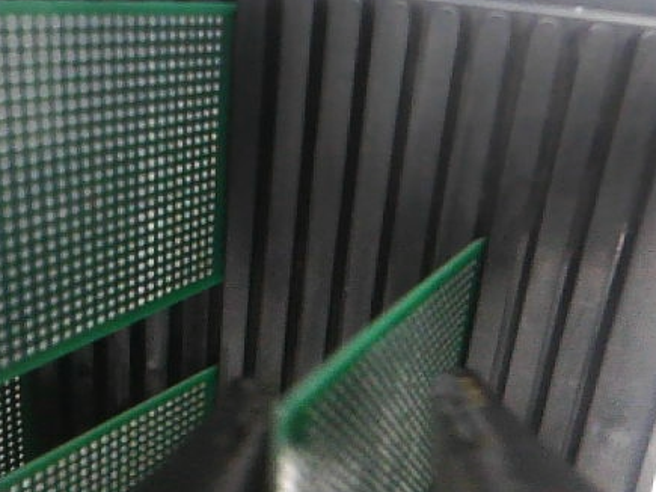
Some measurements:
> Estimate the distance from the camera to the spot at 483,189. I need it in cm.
About 15.1 cm
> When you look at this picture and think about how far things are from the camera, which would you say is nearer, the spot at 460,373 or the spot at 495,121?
The spot at 460,373
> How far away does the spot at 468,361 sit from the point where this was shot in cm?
About 16.3 cm
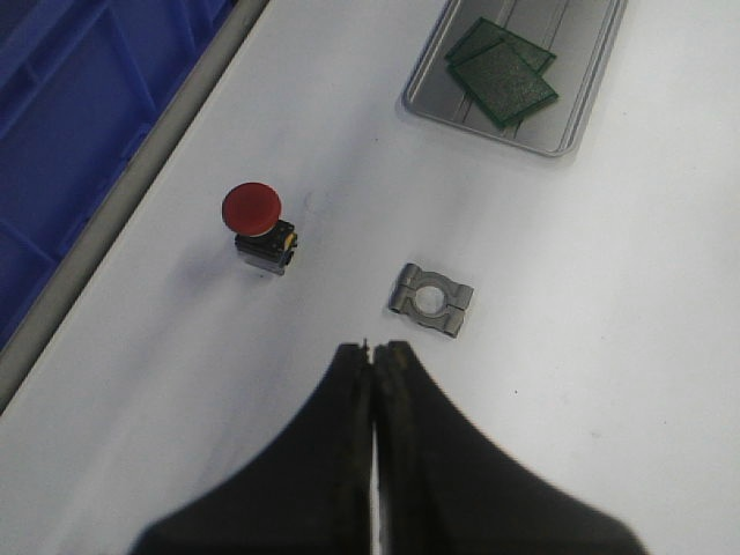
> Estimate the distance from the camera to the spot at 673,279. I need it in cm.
About 41.6 cm
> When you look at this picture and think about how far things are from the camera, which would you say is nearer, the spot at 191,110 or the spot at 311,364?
The spot at 311,364
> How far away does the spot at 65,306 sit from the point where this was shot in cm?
About 39.0 cm
